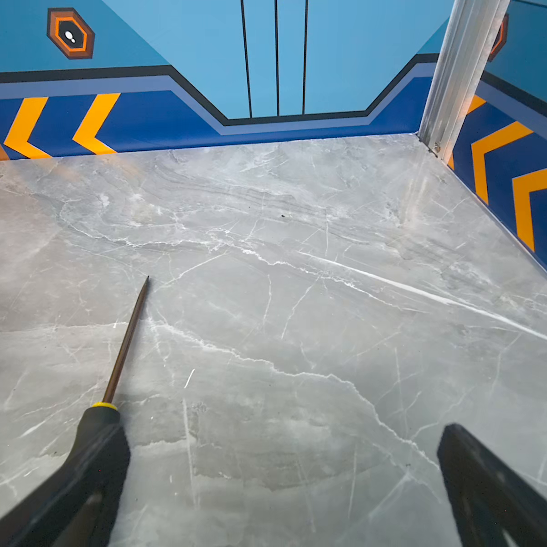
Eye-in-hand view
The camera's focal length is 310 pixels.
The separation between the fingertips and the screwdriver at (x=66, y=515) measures 56 mm.
